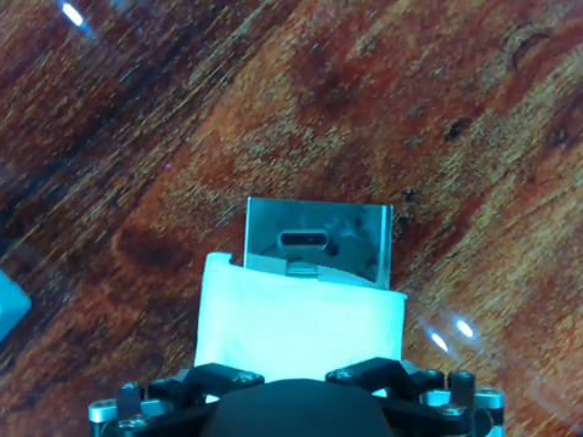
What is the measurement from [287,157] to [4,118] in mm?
204

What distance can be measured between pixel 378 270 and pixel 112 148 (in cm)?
20.6

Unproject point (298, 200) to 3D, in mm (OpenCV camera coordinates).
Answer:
(5, -12, 382)

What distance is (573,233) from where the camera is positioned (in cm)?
37.7

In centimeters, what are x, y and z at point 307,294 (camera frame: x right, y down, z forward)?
(0.8, 3.5, 25.5)

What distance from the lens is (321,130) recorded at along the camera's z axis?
1.269ft

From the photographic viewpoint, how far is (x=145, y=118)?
392 mm

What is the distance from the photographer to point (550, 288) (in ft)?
1.23

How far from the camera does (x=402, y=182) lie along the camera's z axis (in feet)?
1.26

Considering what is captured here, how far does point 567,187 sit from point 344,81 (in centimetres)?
17.1

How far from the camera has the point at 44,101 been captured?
39.6cm

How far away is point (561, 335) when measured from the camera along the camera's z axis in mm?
374

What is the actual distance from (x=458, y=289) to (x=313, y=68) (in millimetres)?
185

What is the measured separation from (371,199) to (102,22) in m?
0.23

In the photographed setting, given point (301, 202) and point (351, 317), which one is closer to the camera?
point (351, 317)

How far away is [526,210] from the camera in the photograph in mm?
379

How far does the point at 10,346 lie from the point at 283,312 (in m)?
0.24

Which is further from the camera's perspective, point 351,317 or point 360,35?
point 360,35

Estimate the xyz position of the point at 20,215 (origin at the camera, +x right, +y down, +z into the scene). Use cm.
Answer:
(-19.2, -0.2, 39.2)

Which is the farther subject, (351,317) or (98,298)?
(98,298)

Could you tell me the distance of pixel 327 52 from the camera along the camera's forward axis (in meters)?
0.39
